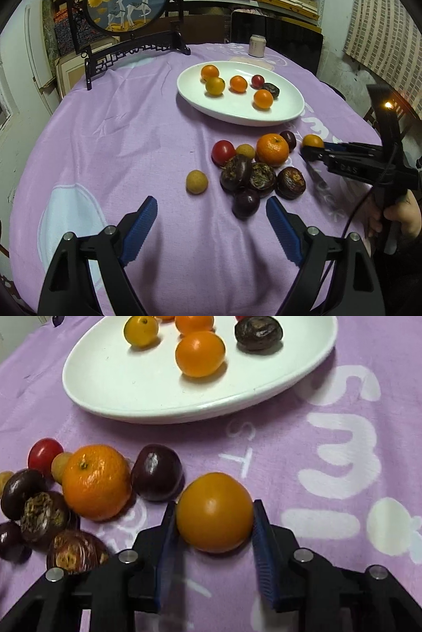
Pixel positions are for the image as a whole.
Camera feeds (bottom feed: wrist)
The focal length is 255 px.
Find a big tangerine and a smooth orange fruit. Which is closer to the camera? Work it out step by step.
Big tangerine: at (95, 482), depth ~ 12.3 cm
Smooth orange fruit: at (214, 512), depth ~ 10.1 cm
Depths: 10.1 < 12.3
Closer to the camera: smooth orange fruit
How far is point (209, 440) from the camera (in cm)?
16.2
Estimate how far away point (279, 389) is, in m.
0.139
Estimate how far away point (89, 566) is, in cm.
10.6
